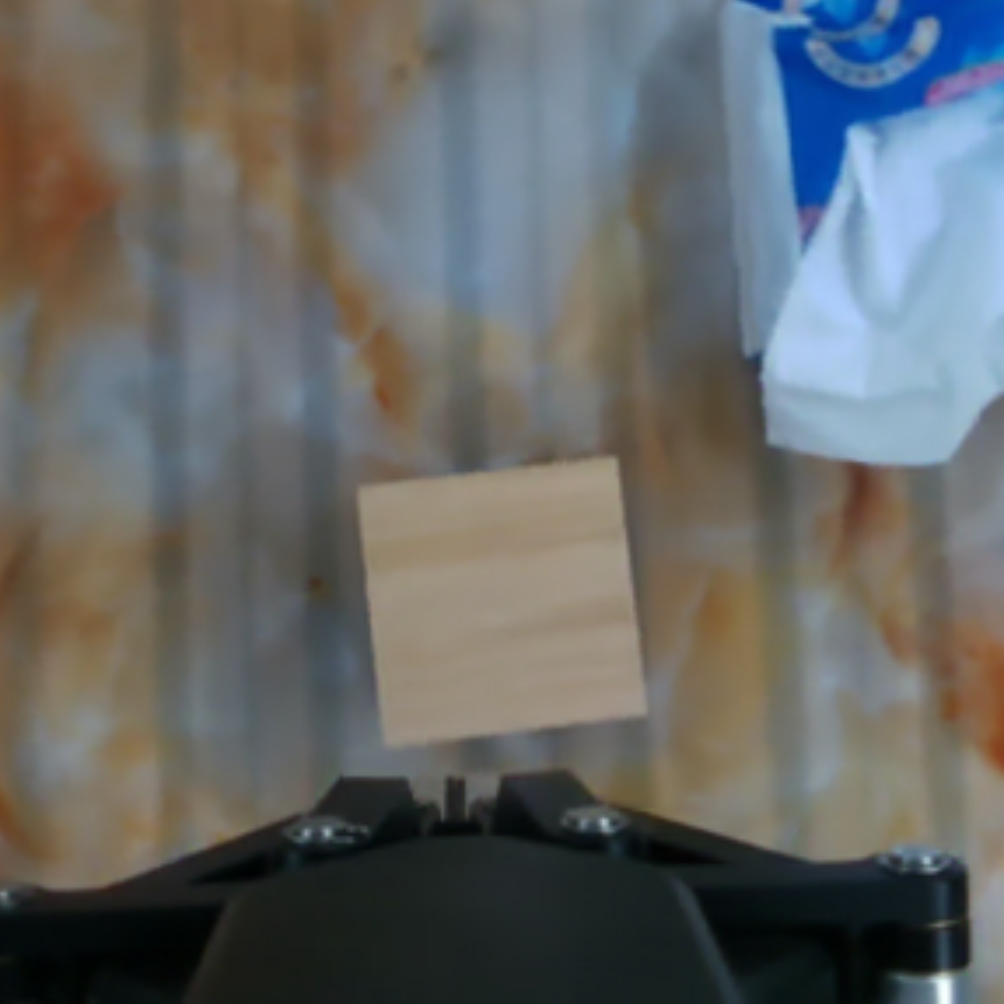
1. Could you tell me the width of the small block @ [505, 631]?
Approx. 5.9cm.
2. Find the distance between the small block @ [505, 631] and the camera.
Approx. 35.9cm.
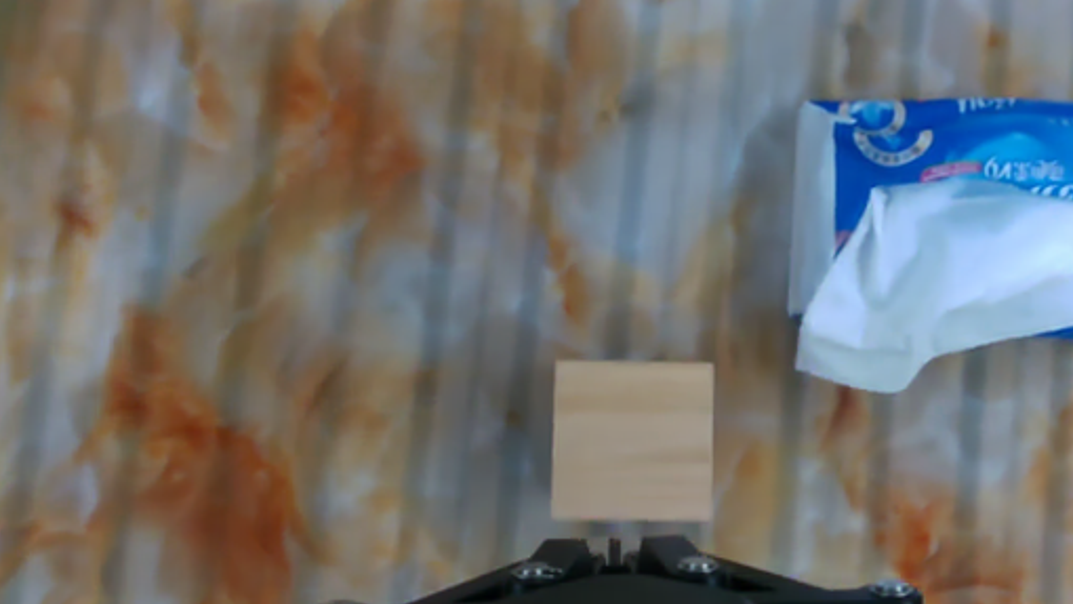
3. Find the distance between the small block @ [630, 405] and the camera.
Approx. 35.8cm.
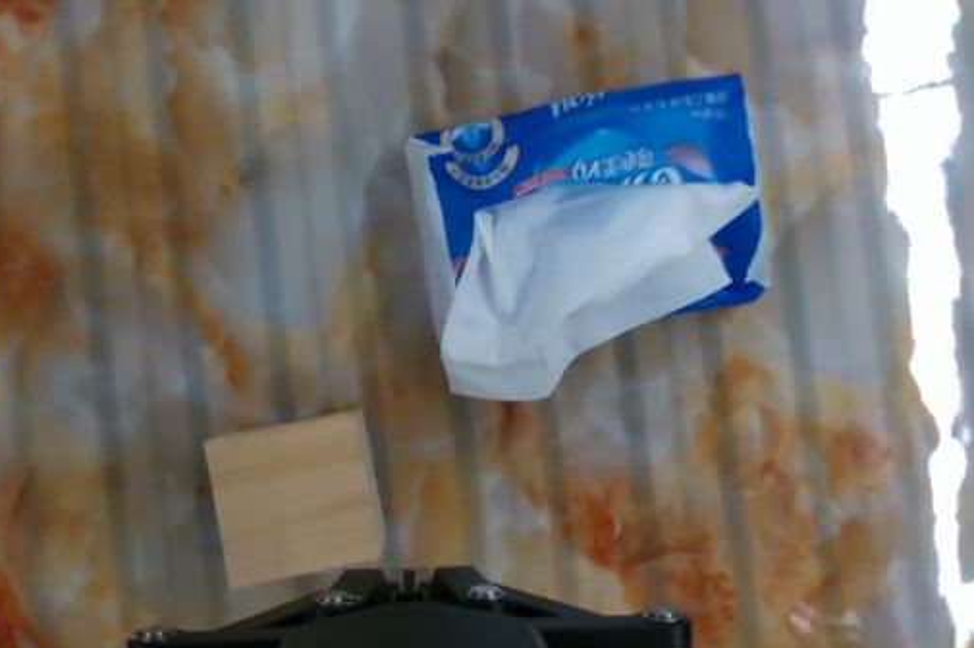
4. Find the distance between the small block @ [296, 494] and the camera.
Approx. 34.4cm.
